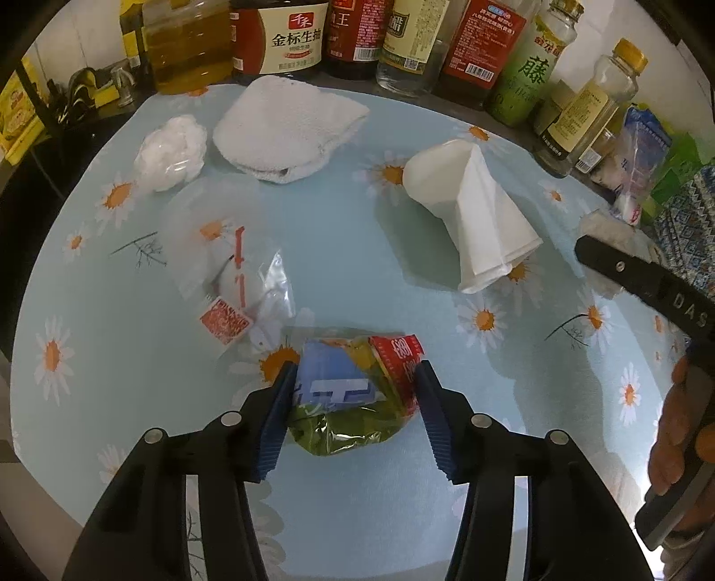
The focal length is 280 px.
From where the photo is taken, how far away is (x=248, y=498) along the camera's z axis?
0.336 feet

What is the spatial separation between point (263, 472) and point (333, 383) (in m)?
0.045

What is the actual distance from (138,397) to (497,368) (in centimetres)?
20.7

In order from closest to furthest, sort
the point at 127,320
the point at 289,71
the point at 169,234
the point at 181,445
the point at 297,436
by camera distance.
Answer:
1. the point at 181,445
2. the point at 297,436
3. the point at 127,320
4. the point at 169,234
5. the point at 289,71

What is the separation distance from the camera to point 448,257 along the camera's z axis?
0.165m

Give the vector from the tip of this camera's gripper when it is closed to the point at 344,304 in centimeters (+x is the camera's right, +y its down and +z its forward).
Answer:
(-0.7, -3.2, 1.4)

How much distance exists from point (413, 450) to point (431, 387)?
0.178ft

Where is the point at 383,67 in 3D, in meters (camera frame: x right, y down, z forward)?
(0.025, -0.235, 0.208)

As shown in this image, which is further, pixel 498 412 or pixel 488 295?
pixel 488 295

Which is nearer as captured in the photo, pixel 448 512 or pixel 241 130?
pixel 448 512

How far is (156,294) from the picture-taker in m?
0.129

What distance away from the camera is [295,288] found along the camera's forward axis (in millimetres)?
144

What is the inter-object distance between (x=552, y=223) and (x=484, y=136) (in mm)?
112

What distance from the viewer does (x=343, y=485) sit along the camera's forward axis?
11.3 cm

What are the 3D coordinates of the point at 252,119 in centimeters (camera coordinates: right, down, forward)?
(-6.4, -10.7, 13.2)

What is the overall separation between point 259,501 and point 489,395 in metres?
0.137

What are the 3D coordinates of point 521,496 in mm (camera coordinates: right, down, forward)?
(103, 125, 118)

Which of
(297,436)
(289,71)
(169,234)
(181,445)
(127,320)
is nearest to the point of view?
(181,445)

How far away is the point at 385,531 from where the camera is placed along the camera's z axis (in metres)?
0.105

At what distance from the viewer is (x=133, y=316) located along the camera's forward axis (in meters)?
0.122

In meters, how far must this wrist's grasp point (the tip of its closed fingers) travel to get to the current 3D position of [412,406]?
0.034

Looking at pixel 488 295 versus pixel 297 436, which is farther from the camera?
pixel 488 295

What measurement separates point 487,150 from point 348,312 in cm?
21.3

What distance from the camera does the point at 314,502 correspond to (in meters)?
0.107

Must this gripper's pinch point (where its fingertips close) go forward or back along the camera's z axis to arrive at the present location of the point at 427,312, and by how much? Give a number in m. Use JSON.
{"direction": "forward", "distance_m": 0.020}

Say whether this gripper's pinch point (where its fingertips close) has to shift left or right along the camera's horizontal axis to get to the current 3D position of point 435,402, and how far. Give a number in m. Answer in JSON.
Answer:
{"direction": "right", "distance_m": 0.026}

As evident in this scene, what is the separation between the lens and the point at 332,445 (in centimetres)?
9.2
